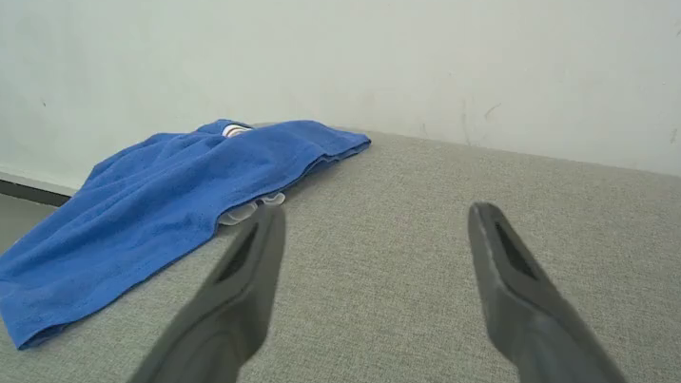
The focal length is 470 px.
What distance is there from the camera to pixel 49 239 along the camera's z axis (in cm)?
37.6

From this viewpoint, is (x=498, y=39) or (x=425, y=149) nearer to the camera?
(x=425, y=149)

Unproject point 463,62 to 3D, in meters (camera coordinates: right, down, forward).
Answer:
(0.161, -0.169, 0.590)

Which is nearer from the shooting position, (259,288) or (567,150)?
(259,288)

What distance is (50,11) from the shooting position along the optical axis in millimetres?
830

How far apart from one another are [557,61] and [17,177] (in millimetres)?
1165

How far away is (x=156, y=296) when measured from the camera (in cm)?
32.1

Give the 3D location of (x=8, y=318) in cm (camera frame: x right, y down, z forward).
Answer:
(-20.4, 7.9, 30.6)

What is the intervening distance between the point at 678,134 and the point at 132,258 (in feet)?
1.975

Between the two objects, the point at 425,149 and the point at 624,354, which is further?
the point at 425,149

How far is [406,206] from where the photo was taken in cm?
38.0

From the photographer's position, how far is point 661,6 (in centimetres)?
46.5

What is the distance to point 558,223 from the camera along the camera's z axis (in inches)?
13.53

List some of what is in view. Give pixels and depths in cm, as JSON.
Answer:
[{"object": "garment", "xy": [168, 209], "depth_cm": 38.5}]

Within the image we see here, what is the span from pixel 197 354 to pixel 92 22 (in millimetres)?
883

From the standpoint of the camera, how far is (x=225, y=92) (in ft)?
2.538

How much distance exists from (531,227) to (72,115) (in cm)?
91.1

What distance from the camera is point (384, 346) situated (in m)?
0.264
